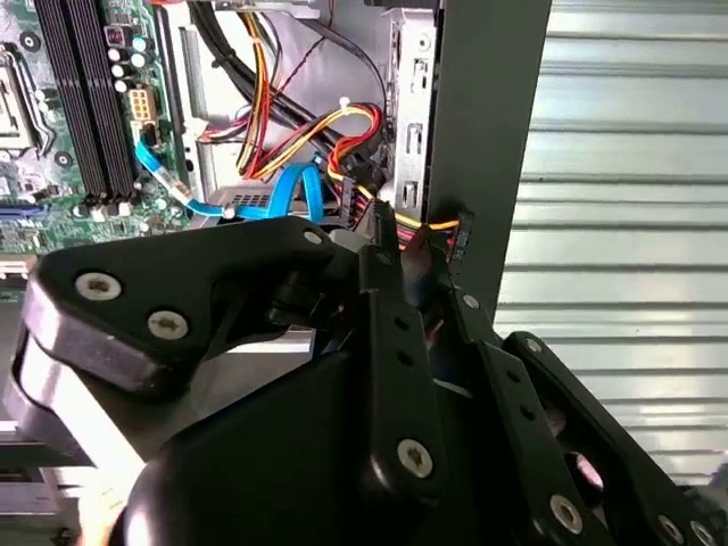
the point at [411, 291] z distance from camera: 140 mm
point-to-point distance the point at [411, 291]–the point at [581, 292]: 327 mm
camera depth of the point at [282, 146]: 269 mm
